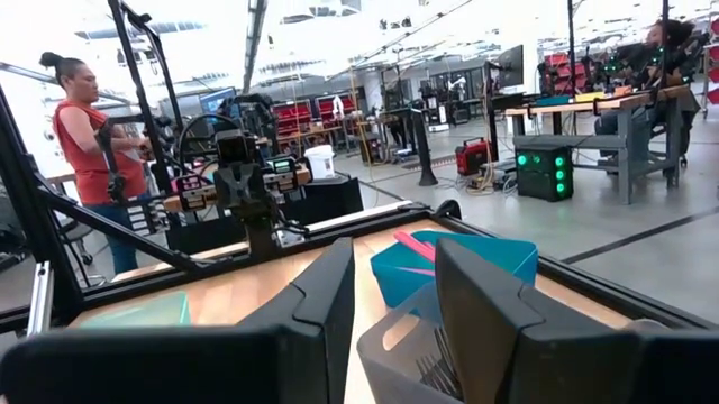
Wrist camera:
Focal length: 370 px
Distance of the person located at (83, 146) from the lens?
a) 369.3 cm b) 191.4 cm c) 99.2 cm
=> b) 191.4 cm
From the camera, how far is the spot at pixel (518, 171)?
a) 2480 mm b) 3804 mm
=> b) 3804 mm
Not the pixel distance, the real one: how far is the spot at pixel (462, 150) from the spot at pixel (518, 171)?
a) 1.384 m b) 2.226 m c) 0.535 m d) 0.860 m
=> a) 1.384 m
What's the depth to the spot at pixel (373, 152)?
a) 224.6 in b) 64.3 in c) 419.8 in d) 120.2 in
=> a) 224.6 in
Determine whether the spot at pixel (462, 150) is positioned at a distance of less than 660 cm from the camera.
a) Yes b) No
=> a) Yes
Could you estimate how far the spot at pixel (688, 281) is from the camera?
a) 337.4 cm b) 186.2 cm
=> b) 186.2 cm
